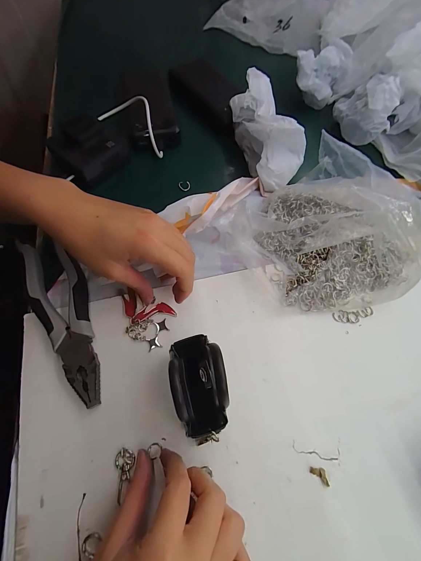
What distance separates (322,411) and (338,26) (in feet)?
1.799

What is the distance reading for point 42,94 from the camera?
81.0 centimetres

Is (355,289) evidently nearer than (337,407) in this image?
No

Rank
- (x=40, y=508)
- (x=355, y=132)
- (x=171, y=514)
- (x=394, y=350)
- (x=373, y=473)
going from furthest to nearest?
1. (x=355, y=132)
2. (x=394, y=350)
3. (x=373, y=473)
4. (x=40, y=508)
5. (x=171, y=514)

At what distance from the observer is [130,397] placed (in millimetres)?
237

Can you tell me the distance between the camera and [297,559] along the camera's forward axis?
7.72 inches

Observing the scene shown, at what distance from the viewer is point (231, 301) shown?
283 mm

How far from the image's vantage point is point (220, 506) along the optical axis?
6.96 inches

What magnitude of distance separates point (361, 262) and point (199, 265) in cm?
18.2

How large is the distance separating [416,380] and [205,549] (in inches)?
9.68

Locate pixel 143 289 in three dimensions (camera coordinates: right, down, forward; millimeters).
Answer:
(-67, 9, 255)

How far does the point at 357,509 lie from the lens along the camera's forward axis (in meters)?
0.210

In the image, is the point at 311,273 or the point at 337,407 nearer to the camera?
the point at 337,407

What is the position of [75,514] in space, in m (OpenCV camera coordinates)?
(-0.107, 0.186, 0.199)

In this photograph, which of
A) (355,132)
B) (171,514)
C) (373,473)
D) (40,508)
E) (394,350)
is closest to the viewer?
(171,514)

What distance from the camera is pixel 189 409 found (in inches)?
6.31

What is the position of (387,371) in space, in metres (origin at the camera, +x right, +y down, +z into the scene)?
(0.181, 0.094, 0.264)

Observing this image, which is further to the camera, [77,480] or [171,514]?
[77,480]

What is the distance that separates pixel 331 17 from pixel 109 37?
20.76 inches

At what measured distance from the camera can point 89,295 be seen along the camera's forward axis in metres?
0.274

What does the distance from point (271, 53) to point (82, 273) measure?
1.789 feet

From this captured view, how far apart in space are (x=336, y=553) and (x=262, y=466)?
0.078 meters

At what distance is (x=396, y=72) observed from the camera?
332 millimetres
